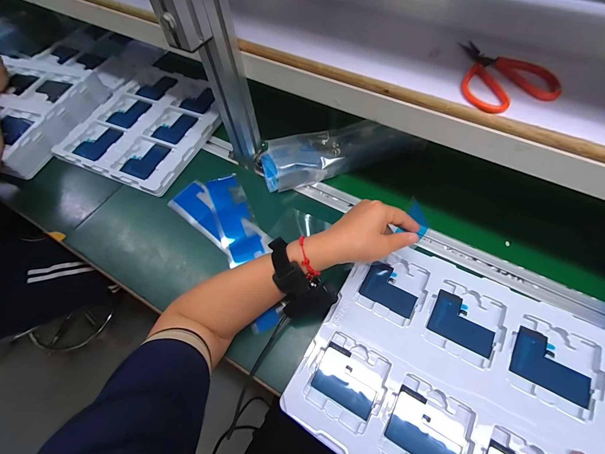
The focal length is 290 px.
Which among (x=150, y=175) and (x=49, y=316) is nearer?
(x=150, y=175)

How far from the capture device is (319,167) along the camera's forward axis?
1.701 ft

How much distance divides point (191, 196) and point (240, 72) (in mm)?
237

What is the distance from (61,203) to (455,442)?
0.769 metres

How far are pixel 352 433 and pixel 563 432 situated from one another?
22.2 centimetres

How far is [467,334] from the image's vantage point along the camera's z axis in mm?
376

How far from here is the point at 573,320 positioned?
14.09 inches

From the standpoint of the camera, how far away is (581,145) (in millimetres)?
282

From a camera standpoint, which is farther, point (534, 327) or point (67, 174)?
point (67, 174)

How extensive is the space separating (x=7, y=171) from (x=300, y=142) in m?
0.565

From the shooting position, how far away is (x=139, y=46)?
0.785 m

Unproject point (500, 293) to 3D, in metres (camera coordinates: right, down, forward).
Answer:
(0.268, 0.090, 0.390)

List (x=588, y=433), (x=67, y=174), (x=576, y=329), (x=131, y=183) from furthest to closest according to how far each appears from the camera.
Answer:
(x=67, y=174) → (x=131, y=183) → (x=576, y=329) → (x=588, y=433)

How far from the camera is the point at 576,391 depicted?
0.330 meters

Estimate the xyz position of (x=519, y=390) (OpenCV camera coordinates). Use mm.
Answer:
(251, 189, 333)

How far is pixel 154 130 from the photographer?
2.030ft

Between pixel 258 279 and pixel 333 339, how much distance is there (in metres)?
0.130

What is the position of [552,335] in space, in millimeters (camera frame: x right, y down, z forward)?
(313, 135, 361)

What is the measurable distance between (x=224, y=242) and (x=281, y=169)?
16.0 cm

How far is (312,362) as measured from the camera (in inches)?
14.78

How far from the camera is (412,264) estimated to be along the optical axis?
42.8cm

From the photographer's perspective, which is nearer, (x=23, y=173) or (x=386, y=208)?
(x=386, y=208)

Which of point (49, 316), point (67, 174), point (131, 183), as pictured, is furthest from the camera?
point (49, 316)
